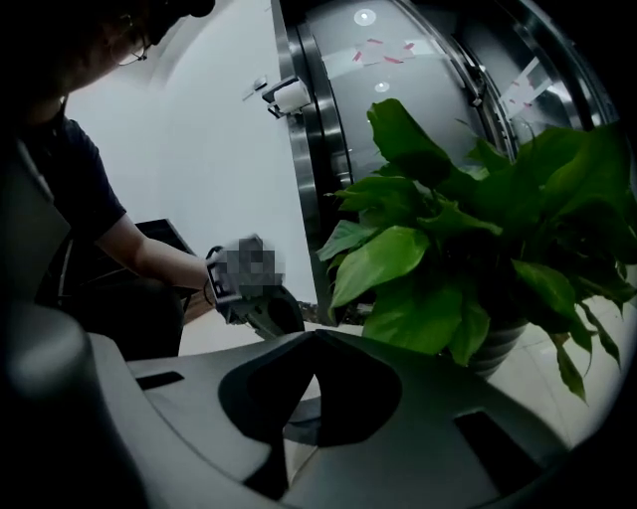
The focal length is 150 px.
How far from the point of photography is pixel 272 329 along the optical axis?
20.0cm

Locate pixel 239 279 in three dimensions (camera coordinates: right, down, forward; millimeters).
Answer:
(-104, 36, 181)

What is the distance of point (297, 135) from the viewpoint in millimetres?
472

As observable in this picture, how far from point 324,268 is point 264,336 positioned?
0.39 metres

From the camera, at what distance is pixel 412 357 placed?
54mm

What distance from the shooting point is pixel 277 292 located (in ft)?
0.80

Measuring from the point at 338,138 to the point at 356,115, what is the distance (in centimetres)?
14.3

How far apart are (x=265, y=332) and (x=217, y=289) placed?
9.6 cm

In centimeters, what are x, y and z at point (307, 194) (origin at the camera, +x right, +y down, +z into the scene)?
(-4.4, -21.1, 52.3)

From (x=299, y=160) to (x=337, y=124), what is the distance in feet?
0.93

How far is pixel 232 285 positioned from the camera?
0.595 ft

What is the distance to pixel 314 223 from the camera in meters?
0.54

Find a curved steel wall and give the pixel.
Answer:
(427, 99)

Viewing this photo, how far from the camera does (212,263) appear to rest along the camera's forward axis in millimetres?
195

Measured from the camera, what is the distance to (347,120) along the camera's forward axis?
53.8cm
